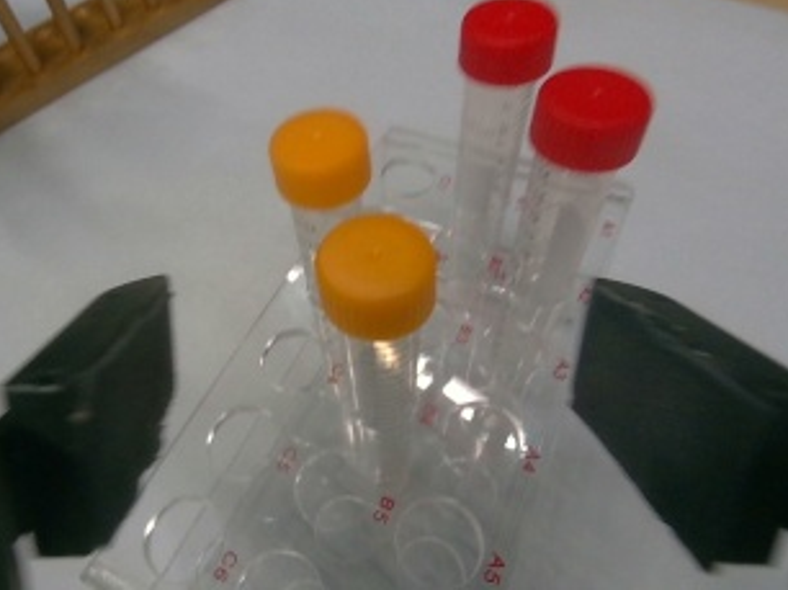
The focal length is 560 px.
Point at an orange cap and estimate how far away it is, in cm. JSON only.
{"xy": [374, 256], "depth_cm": 9.4}
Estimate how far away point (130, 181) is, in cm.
29.7
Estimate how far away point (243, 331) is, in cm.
23.3
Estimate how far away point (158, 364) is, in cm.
8.4
